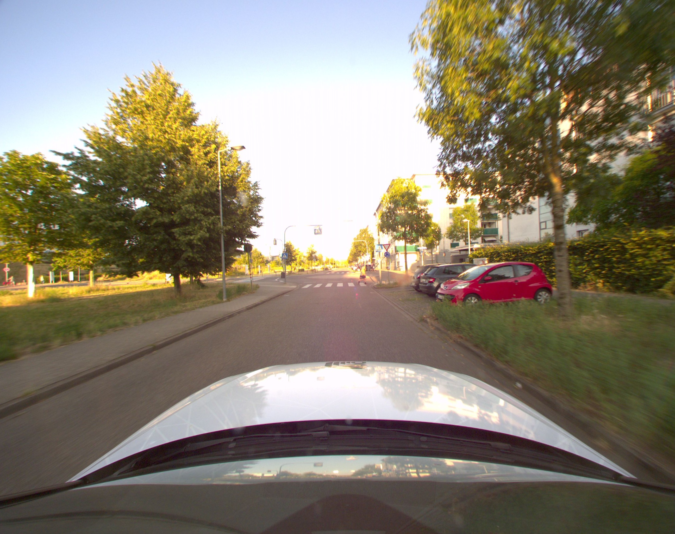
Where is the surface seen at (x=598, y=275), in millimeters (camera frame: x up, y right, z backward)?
(-396, 9776, -9641)

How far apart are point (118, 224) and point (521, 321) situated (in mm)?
16027

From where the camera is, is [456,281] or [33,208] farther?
[33,208]

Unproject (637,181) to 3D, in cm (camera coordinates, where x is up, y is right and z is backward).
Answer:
(355, 1265, -1082)

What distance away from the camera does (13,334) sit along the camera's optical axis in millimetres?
5618

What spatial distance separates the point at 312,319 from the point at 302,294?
311 inches

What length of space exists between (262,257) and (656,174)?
62.7 meters

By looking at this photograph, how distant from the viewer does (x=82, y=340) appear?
561 centimetres

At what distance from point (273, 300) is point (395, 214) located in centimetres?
1000

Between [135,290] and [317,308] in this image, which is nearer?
[317,308]

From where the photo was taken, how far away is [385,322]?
6957mm

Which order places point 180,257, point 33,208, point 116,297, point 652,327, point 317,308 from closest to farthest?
point 652,327
point 317,308
point 180,257
point 33,208
point 116,297

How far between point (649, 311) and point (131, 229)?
16.2 meters

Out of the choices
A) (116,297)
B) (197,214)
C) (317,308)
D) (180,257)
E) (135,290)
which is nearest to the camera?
(317,308)

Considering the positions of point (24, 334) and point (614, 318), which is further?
point (24, 334)

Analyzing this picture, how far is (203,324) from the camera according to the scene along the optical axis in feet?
24.0

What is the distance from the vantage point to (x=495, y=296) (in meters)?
7.94

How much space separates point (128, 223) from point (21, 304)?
898cm

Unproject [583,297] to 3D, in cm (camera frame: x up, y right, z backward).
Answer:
(-86, 664, -695)

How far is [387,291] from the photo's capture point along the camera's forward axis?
15105 millimetres

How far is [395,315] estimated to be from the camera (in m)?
8.04

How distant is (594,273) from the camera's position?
9777 mm

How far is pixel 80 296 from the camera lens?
18.4 metres
